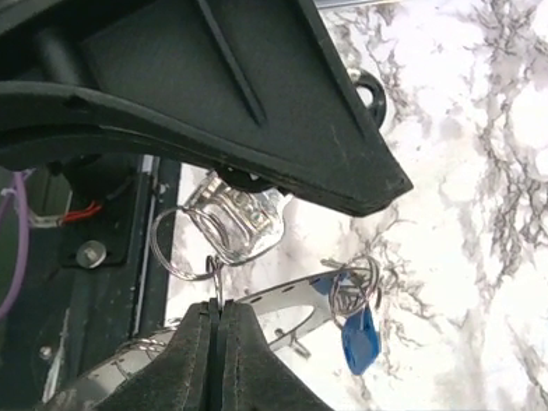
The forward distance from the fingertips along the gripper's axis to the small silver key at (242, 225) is 16 millimetres.
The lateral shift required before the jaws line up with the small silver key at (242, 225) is 4 millimetres to the right.
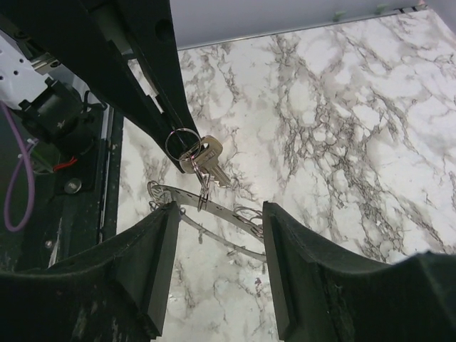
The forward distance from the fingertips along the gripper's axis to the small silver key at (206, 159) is 28 millimetres.
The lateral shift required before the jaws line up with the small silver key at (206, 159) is 7 millimetres to the left.
